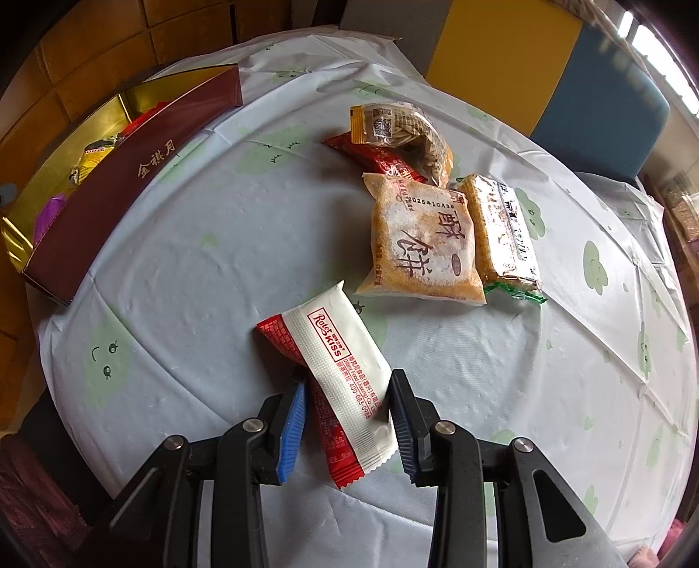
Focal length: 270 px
Query: Estimate how far from the lens the red-and-white wafer packet is. Answer in a sentence. Not visible? Then just say 'can't see it'.
Result: The camera depth at the red-and-white wafer packet is 103 millimetres.
Query: From where this photo was taken, how far away is pixel x=378, y=531? Answer in a sentence.
Result: Pixel x=378, y=531 has a depth from the camera of 94 millimetres.
Query: Pixel x=467, y=132 is how far from the camera? Answer in a sentence.
Result: From where the picture was taken, pixel x=467, y=132 is about 222 millimetres away.
Query: Depth to the tablecloth near x=219, y=271, please. Answer in a sentence. Not visible? Then just say 'can't see it'.
Result: The tablecloth near x=219, y=271 sits 137 millimetres from the camera.
